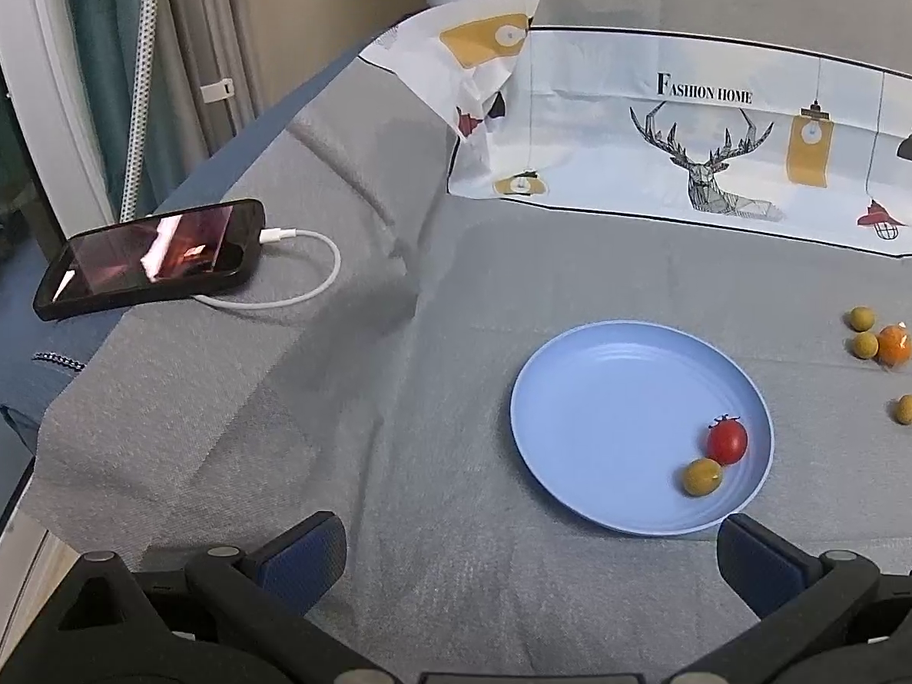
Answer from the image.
Quick one: tapping the green fruit at pixel (702, 478) to move it nearer the phone. left or right side, as seen in the image?
Answer: right
Measuring distance in pixels from the image's bottom edge, which of the tomato at pixel (727, 441) or the phone is farther?
Answer: the phone
Suppose another picture is butted against this photo's right edge. Is the green fruit at pixel (702, 478) nearer that shared border than the opposite edge?
Answer: yes
Which has fewer pixel columns between it and the image's right edge: the phone or the tomato at pixel (727, 441)?
Answer: the tomato
